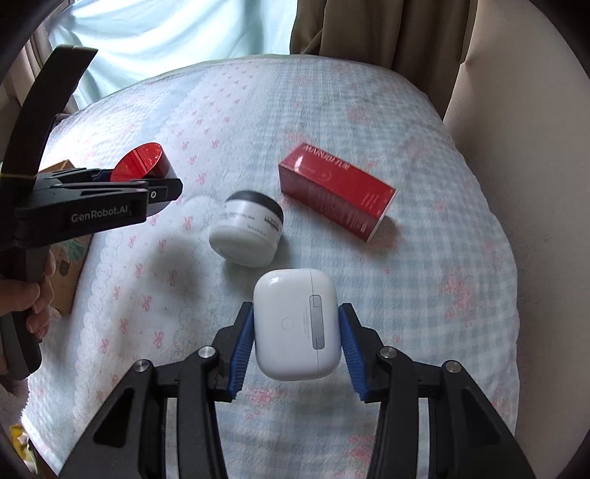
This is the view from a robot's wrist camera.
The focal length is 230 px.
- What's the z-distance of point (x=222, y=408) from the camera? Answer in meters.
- 0.141 m from the camera.
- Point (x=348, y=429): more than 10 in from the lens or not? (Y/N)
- N.
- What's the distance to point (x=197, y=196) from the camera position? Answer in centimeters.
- 22.9 cm or so.
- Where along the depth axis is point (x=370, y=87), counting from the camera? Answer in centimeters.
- The depth is 33.6 cm.
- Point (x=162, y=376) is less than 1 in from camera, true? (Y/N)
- N.
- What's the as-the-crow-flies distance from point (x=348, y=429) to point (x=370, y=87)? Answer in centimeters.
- Roughly 51.2 cm.
